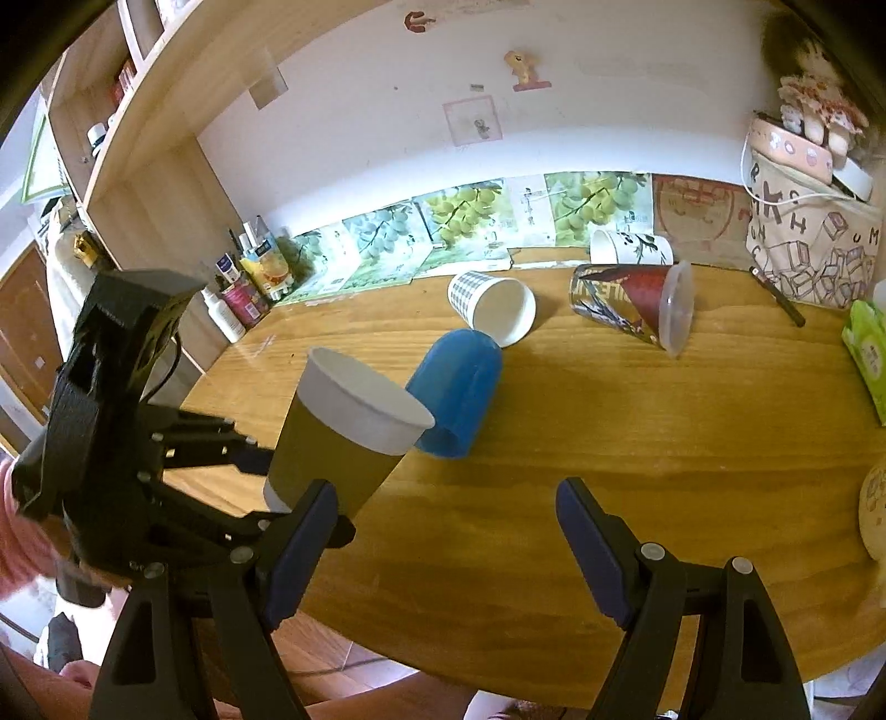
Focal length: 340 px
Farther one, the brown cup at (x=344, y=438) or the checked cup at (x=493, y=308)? The checked cup
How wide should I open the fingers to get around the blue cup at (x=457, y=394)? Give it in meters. 0.06 m
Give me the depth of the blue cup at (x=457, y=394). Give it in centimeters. 25 cm
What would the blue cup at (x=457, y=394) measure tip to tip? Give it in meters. 0.11 m
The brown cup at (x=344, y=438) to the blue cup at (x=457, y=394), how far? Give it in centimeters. 13 cm
